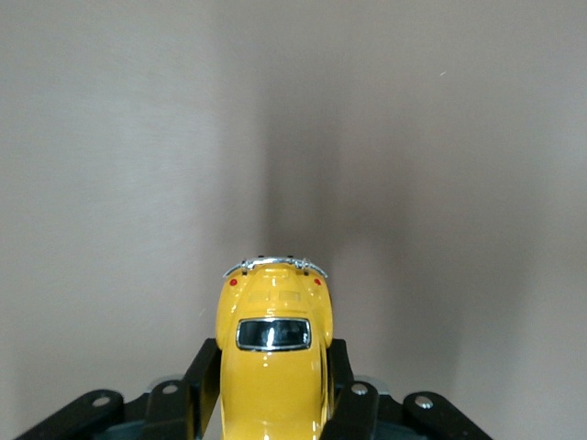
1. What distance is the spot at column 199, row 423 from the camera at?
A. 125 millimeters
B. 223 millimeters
A.
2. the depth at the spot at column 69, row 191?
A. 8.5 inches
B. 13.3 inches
A.
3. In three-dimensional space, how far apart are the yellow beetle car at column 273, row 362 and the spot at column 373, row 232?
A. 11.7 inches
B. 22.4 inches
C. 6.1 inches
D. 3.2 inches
C.
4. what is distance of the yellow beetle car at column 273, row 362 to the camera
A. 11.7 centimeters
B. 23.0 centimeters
A.
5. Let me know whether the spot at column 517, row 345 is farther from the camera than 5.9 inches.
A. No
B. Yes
B.
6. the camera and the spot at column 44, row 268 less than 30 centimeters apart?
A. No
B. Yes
B.
